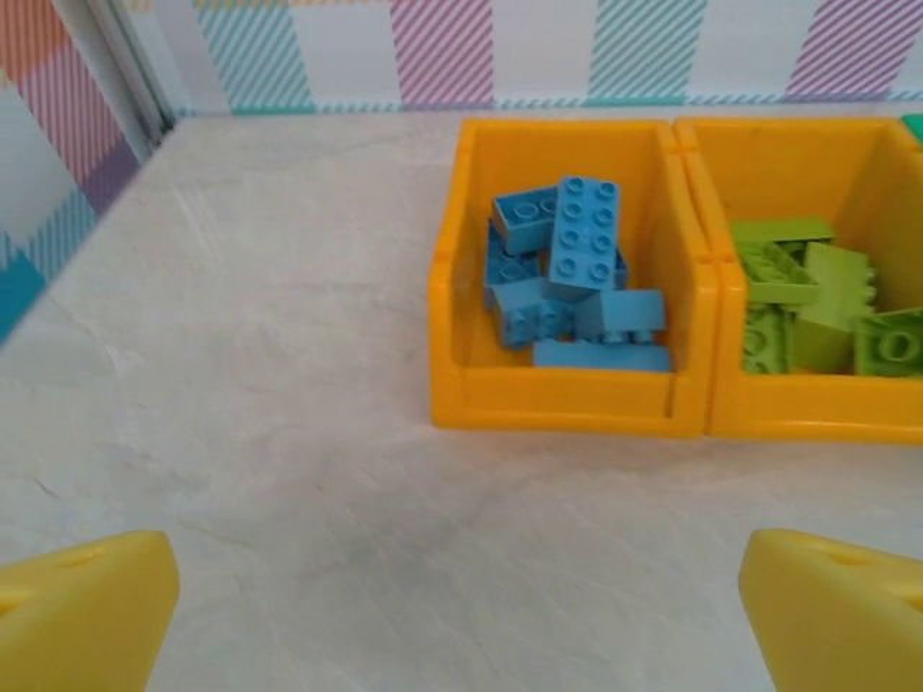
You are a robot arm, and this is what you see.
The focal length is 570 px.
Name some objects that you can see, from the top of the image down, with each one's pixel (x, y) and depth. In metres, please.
1. orange plastic bin: [863, 176]; 0.315 m
2. blue toy brick: [524, 221]; 0.316 m
3. green toy brick: [760, 231]; 0.318 m
4. blue toy brick: [583, 250]; 0.281 m
5. blue toy brick: [501, 267]; 0.323 m
6. blue toy brick: [622, 268]; 0.319 m
7. green toy brick: [773, 276]; 0.274 m
8. blue toy brick: [517, 306]; 0.292 m
9. blue toy brick: [607, 316]; 0.261 m
10. blue toy brick: [555, 316]; 0.292 m
11. green toy brick: [824, 327]; 0.270 m
12. green toy brick: [767, 335]; 0.276 m
13. green toy brick: [886, 343]; 0.253 m
14. blue toy brick: [545, 353]; 0.269 m
15. orange plastic bin: [475, 382]; 0.252 m

